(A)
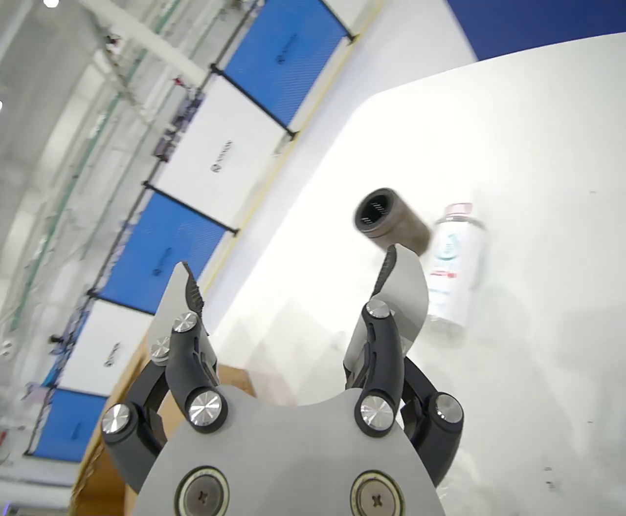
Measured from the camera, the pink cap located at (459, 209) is 0.20m away.
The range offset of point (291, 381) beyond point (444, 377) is 0.14m.
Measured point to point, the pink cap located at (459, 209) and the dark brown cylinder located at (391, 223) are 0.06m apart.
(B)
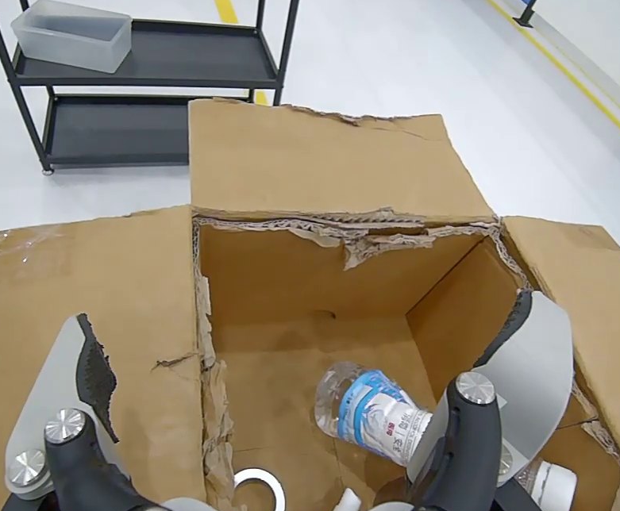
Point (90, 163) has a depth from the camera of 1.25m.
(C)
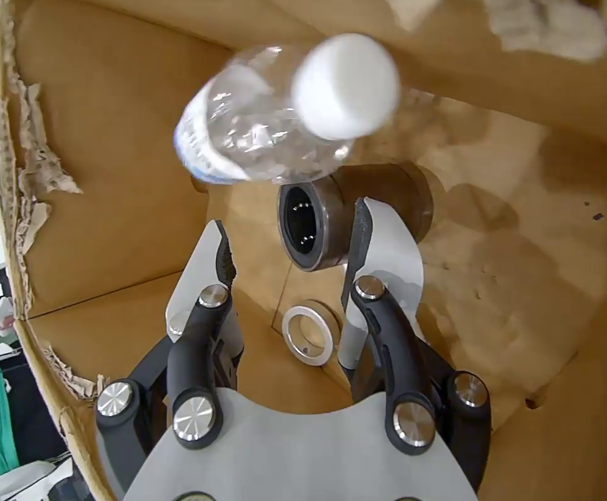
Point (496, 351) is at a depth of 0.17m.
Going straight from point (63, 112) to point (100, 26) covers 0.06m.
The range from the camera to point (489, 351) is 0.18m.
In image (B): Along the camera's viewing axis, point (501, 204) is 1.71m out.
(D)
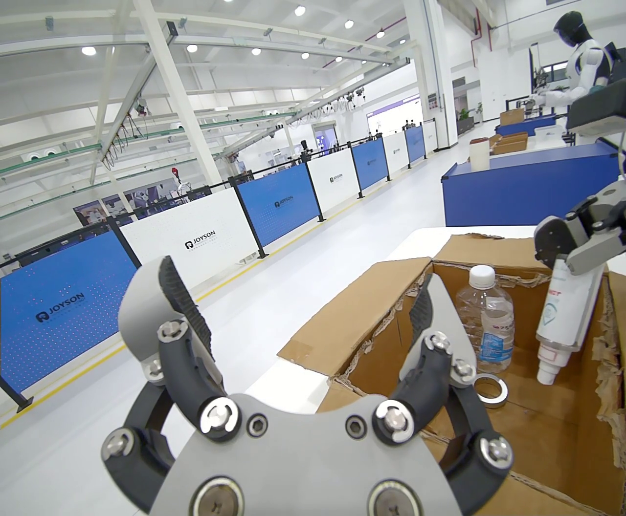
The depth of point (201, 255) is 2.85m.
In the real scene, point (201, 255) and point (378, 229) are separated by 2.23m, point to point.
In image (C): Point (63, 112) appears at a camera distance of 0.19m.
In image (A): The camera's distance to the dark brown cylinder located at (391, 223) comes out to 0.22m.
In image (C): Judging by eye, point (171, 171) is 0.26m from the camera.
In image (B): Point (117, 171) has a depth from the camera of 1.32m.
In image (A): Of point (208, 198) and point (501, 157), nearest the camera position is point (501, 157).
